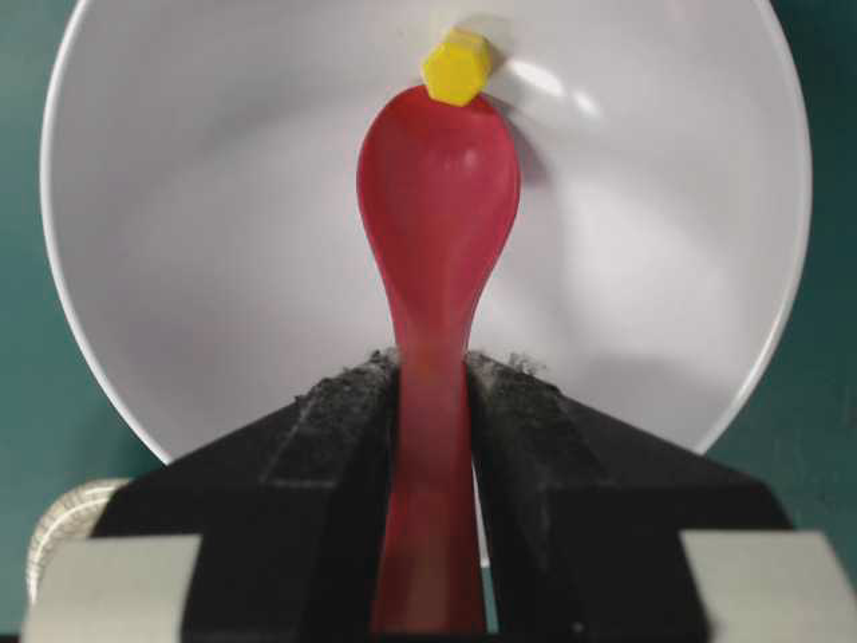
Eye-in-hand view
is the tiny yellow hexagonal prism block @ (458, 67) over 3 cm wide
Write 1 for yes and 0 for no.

0

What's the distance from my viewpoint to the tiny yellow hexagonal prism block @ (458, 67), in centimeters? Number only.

20

